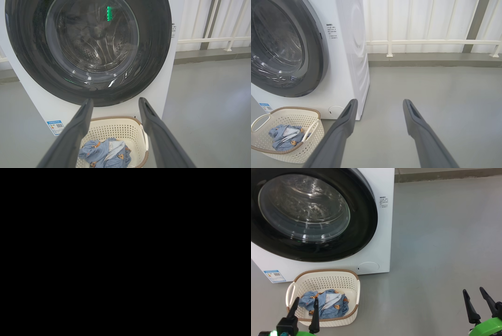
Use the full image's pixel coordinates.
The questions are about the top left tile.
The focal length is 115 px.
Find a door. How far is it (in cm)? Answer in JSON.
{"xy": [156, 58], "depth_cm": 38.1}
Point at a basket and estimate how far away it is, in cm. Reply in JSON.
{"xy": [115, 130], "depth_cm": 55.2}
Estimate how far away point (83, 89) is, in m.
0.43
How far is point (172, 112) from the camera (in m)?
0.70
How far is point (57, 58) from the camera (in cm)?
39.4
